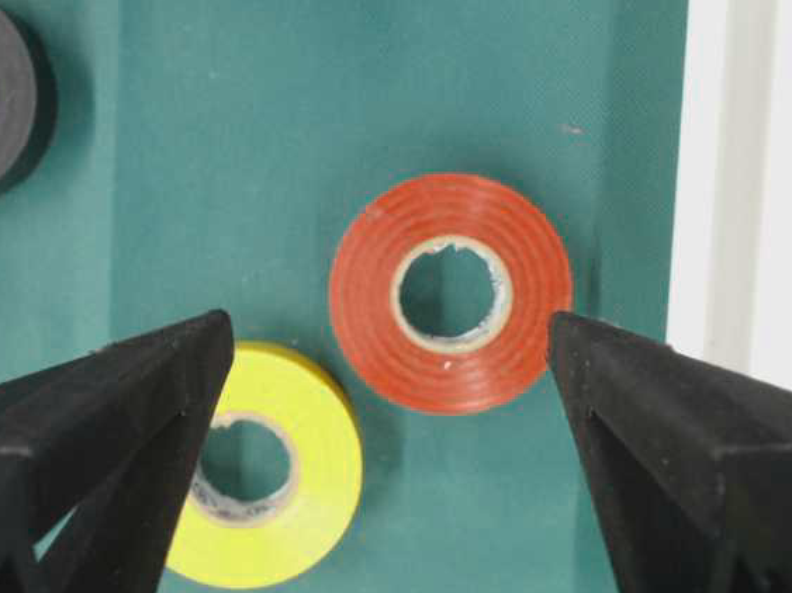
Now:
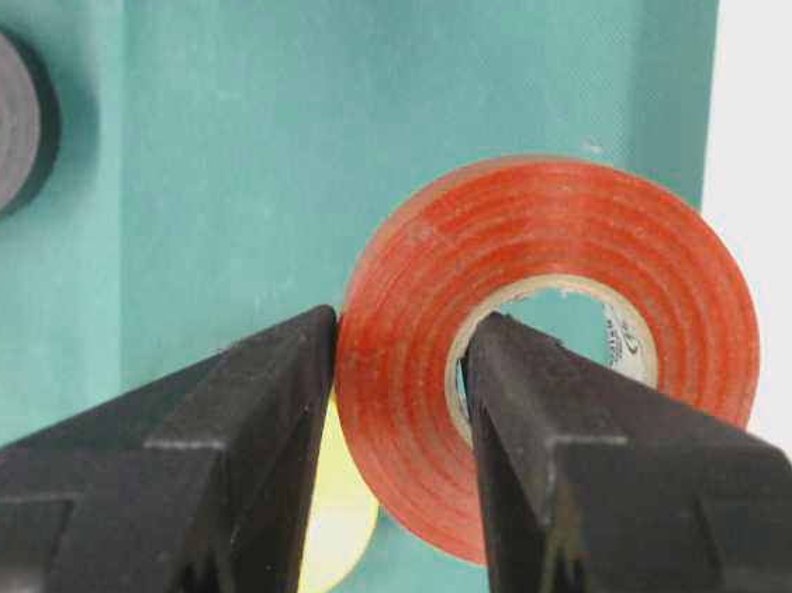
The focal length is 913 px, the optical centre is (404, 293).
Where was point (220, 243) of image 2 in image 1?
[210, 220]
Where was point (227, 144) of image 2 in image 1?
[218, 123]
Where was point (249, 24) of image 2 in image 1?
[241, 7]
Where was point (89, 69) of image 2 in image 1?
[85, 49]
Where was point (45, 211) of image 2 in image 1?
[39, 188]
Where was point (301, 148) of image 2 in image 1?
[290, 127]
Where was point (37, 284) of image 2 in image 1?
[29, 260]
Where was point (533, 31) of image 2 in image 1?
[514, 17]
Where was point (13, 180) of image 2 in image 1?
[9, 152]
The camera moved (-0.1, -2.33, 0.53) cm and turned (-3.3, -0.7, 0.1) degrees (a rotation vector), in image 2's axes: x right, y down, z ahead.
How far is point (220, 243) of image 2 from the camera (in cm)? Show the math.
In image 1: (210, 220)
Lens distortion: small
With the camera's turn undone = (210, 220) rotated by (3.3, 0.7, -0.1) degrees = (220, 167)
Shift in y = 167 - 243 = -76 px
Pixels from centre = 167 - 293 = -126 px
Depth = (focal length × move down - pixels from centre × move ahead) / shift = (913 × (-2.33) - (-126) × 0.53) / (-76) = (-2127.29 - (-66.78)) / (-76) = -2060.51 / (-76) = 27.1 cm
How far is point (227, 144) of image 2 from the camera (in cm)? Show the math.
In image 1: (218, 123)
Lens distortion: small
With the camera's turn undone = (218, 123) rotated by (3.3, 0.7, -0.1) degrees = (227, 69)
Shift in y = 69 - 144 = -75 px
Pixels from centre = 69 - 293 = -224 px
Depth = (focal length × move down - pixels from centre × move ahead) / shift = (913 × (-2.33) - (-224) × 0.53) / (-75) = (-2127.29 - (-118.72)) / (-75) = -2008.57 / (-75) = 26.8 cm
